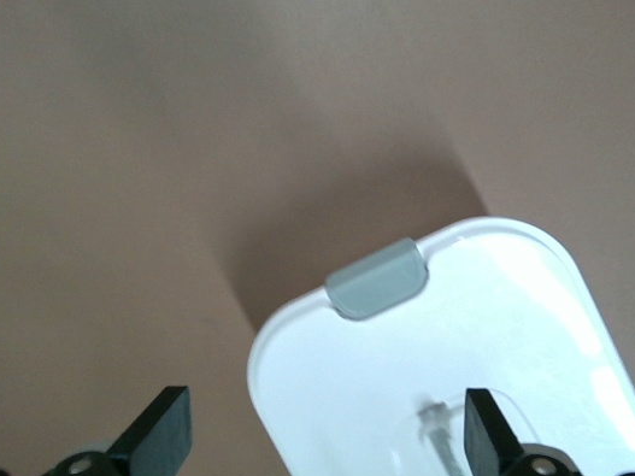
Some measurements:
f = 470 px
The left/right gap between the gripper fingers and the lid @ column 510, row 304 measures 0.11 meters right.
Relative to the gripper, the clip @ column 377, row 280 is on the right.
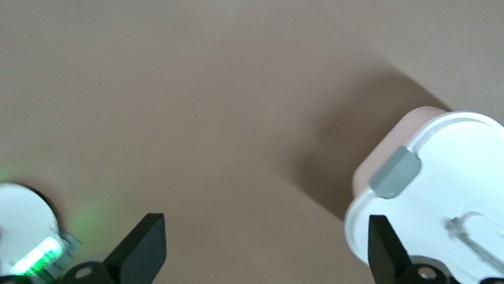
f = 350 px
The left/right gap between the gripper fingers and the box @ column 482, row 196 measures 0.25 meters right.
